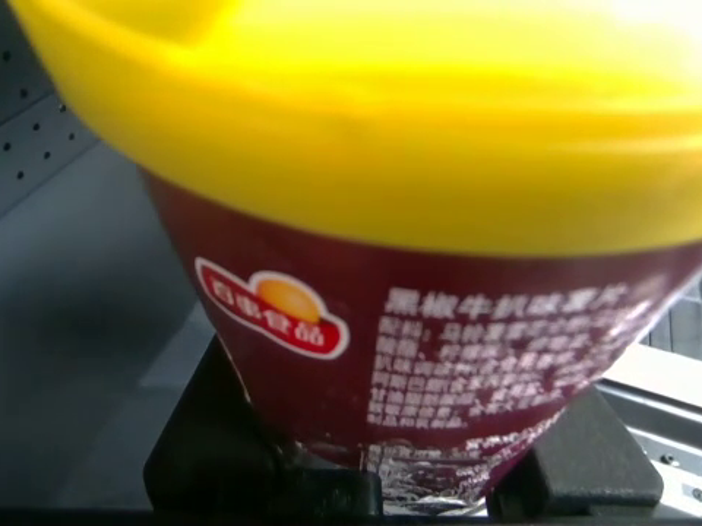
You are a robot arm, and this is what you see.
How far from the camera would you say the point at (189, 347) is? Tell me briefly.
Looks like 0.28 meters.
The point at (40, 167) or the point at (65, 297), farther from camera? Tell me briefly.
The point at (40, 167) sits farther back.
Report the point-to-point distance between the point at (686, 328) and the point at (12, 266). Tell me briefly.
The distance is about 0.65 meters.
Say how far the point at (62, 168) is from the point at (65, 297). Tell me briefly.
About 0.12 meters apart.
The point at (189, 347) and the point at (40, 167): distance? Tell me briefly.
They're about 0.18 meters apart.
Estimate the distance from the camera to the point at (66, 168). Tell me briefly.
It's about 0.35 meters away.
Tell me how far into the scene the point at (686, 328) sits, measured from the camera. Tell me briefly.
I'd estimate 0.55 meters.
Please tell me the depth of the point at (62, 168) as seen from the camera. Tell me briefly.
It's about 0.35 meters away.
